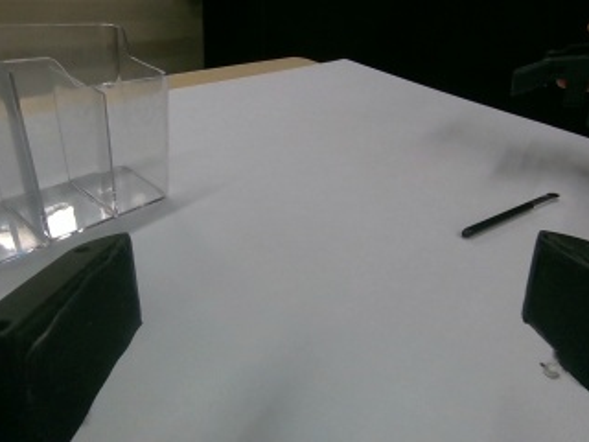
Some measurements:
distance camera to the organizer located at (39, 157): 7.7 inches
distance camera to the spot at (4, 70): 6.5 inches
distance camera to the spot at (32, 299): 2.5 inches
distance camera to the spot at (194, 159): 13.1 inches
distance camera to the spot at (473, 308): 9.7 inches
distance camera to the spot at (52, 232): 8.7 inches
